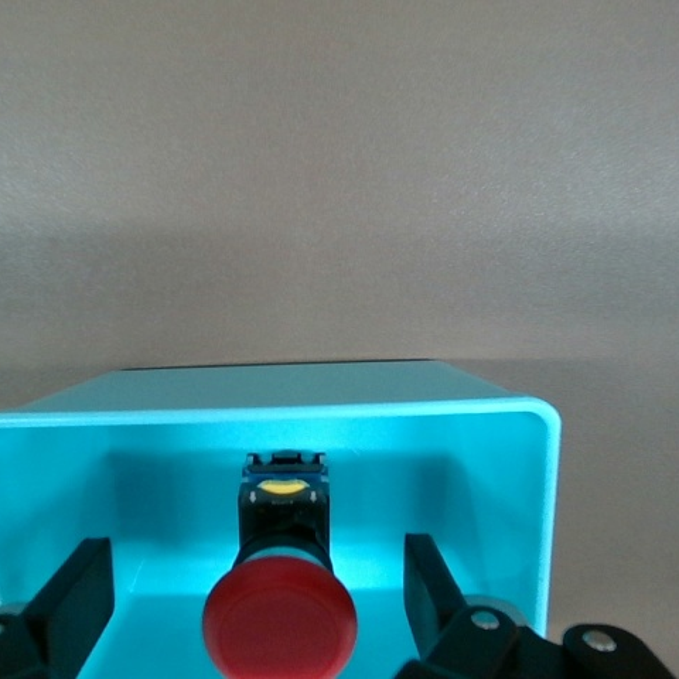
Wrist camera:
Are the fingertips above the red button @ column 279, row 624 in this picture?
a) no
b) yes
b
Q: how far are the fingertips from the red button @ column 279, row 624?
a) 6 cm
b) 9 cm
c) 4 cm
c
